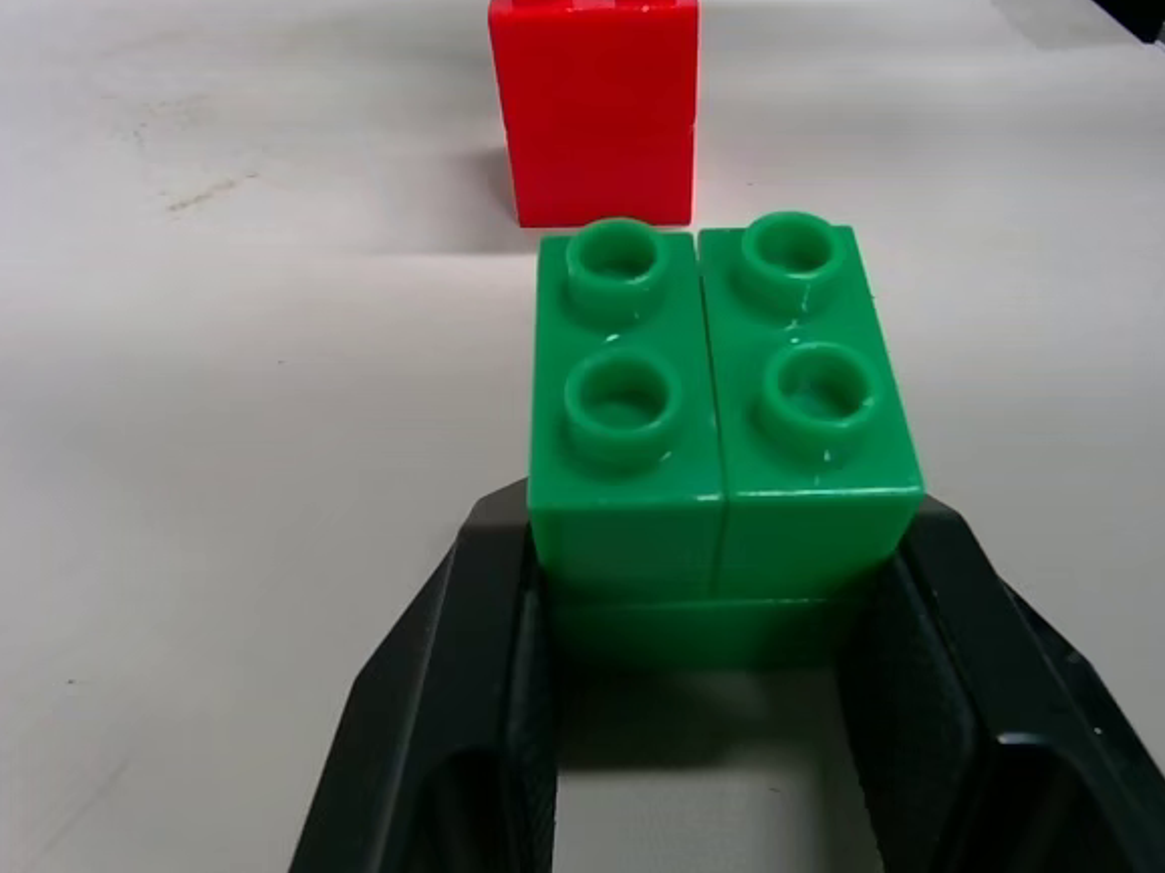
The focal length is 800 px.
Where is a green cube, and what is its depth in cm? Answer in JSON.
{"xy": [821, 462], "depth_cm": 6.7}
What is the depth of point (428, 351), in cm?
11.9
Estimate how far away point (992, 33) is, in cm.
18.5
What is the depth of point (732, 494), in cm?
6.7
